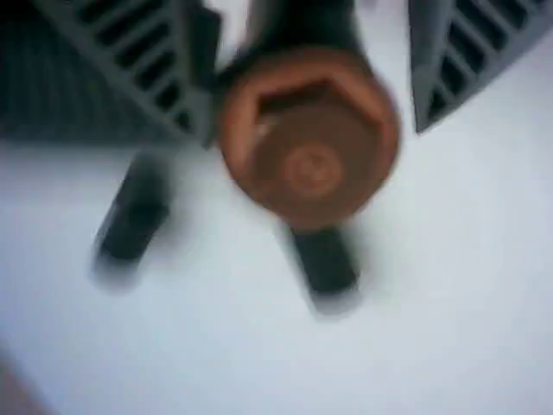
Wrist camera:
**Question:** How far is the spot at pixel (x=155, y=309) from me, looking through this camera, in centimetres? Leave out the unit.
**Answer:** 20

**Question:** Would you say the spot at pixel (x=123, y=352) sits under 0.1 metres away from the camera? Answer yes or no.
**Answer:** No

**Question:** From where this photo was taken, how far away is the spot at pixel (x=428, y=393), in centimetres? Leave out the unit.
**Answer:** 23

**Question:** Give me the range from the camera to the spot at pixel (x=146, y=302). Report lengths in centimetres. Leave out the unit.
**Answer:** 20

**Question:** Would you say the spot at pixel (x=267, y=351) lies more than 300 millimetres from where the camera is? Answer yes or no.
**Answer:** No

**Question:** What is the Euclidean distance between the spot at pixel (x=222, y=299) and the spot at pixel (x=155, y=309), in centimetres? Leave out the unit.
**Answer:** 3

